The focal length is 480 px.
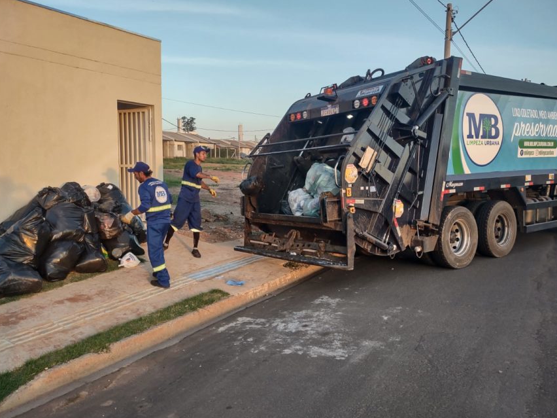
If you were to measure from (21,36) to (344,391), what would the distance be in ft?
20.9

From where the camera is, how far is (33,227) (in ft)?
18.6

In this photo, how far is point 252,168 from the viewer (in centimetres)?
700

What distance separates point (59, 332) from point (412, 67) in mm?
5553

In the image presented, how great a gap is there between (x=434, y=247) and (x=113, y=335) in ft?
14.2

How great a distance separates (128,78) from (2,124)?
239 cm

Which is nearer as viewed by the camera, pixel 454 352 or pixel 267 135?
pixel 454 352

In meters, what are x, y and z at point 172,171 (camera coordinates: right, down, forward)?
(-5.47, -1.93, 24.82)

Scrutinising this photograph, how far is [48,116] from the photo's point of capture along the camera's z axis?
7039 mm

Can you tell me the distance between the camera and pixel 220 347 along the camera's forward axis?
4354 mm

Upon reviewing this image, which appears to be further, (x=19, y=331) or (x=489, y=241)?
(x=489, y=241)

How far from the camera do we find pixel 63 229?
586 centimetres

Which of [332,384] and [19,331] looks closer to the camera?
[332,384]

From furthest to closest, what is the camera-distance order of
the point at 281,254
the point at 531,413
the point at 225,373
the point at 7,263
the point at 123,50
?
1. the point at 123,50
2. the point at 281,254
3. the point at 7,263
4. the point at 225,373
5. the point at 531,413

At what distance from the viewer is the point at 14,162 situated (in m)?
6.64

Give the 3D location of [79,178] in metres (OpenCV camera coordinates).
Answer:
(-3.12, -0.47, 7.49)

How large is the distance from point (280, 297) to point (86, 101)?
4.44m

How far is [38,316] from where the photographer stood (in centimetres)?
478

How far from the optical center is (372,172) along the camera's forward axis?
5.86 m

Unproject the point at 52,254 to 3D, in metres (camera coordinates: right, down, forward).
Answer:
(-2.70, 0.54, 5.72)

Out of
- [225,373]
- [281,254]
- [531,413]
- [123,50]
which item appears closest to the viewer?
[531,413]

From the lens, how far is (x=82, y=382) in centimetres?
378

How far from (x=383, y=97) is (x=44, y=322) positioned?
4550 millimetres
